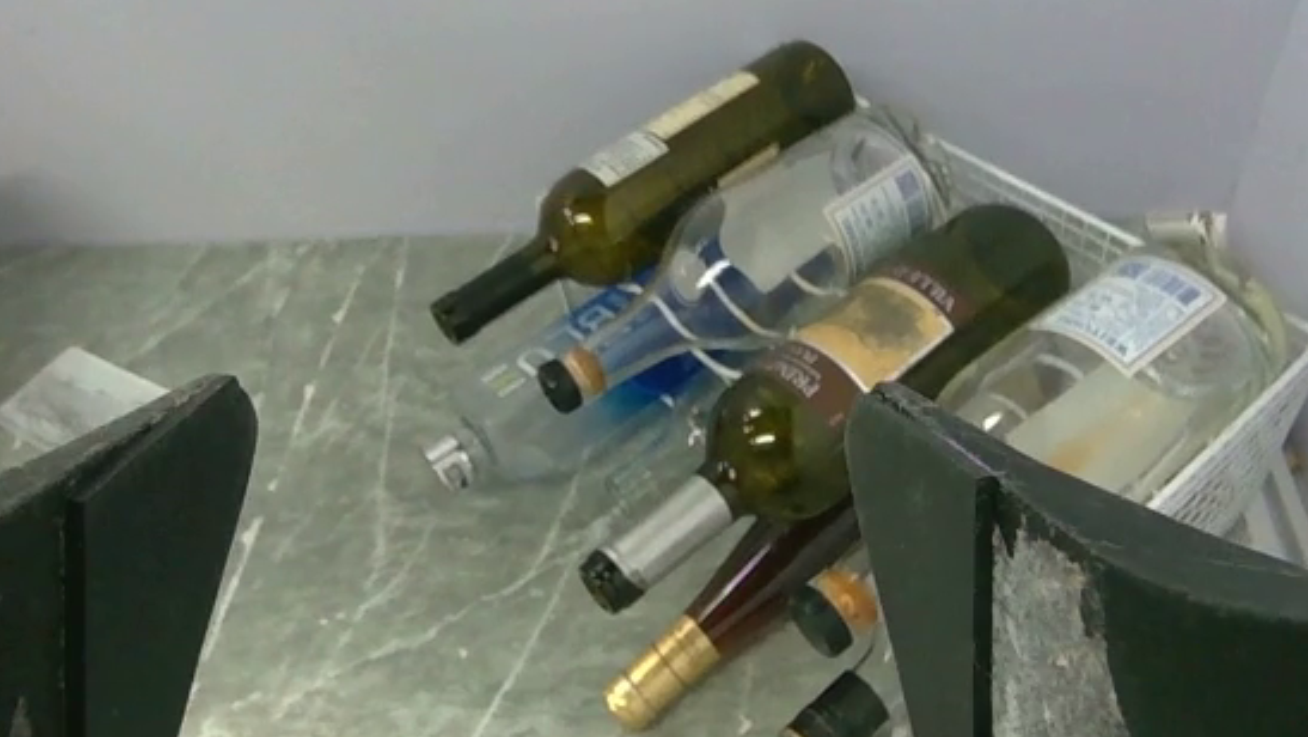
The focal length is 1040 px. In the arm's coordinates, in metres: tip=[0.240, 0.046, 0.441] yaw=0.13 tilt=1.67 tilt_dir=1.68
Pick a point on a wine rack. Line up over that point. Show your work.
Wine rack: at (1266, 412)
Going straight down, the gripper lands: below the picture
Offset right in the picture ≈ 0.268 m
Offset up in the picture ≈ 0.197 m
Picture right, in the arm's axes = (cos(yaw), sin(yaw)) = (cos(0.13), sin(0.13)) = (0.992, 0.130)
Picture up, in the arm's axes = (-sin(yaw), cos(yaw)) = (-0.130, 0.992)
Move = offset right × picture right + offset up × picture up = 0.268 × (0.992, 0.130) + 0.197 × (-0.130, 0.992) = (0.240, 0.230) m
Goal = tip + move = (0.240, 0.046) + (0.240, 0.230) = (0.480, 0.276) m
Length of the move = √(0.240² + 0.230²) = 0.332 m
Already lined up (within 0.02 m)? 0.332 ≥ 0.02, so no
